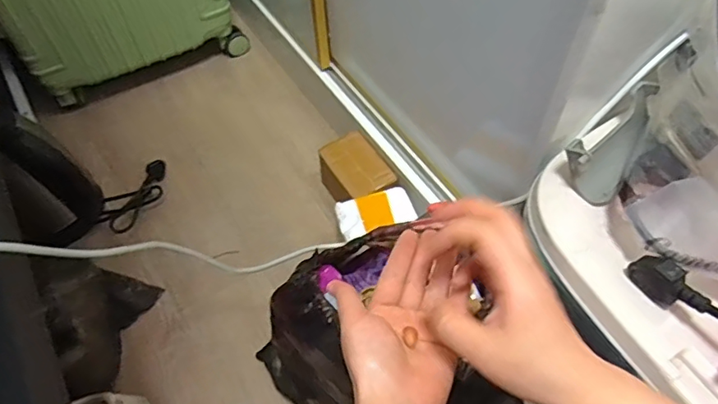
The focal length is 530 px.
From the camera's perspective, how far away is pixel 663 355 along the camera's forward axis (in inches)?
15.02

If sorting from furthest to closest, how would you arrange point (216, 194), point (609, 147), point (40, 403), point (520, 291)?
1. point (216, 194)
2. point (609, 147)
3. point (40, 403)
4. point (520, 291)

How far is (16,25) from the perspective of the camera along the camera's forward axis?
88.9cm

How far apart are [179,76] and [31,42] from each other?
0.884 ft

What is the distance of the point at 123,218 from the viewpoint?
0.897 metres

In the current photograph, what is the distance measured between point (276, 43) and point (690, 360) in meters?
0.993

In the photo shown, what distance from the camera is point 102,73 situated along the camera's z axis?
40.87 inches

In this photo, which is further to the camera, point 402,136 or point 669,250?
point 402,136

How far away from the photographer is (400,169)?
0.847 metres

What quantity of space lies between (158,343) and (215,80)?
1.825ft

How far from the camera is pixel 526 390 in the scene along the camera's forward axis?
0.988 feet

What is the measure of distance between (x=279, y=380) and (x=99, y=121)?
67.2 cm

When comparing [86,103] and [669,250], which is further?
[86,103]

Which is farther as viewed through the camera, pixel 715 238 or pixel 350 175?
pixel 350 175

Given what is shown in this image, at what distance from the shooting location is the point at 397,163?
0.853m

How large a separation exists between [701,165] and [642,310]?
125mm

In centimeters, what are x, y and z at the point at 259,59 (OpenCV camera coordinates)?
(-21.4, -30.5, 113.8)

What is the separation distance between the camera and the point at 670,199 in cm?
39.0

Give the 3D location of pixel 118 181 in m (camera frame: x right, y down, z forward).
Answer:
(-0.459, -0.040, 1.015)

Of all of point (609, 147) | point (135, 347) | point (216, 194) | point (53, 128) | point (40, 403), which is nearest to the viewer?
point (40, 403)

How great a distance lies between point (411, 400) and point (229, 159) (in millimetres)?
751

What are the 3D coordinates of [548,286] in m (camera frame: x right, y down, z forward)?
(0.115, 0.052, 0.323)

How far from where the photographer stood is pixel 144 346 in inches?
31.85
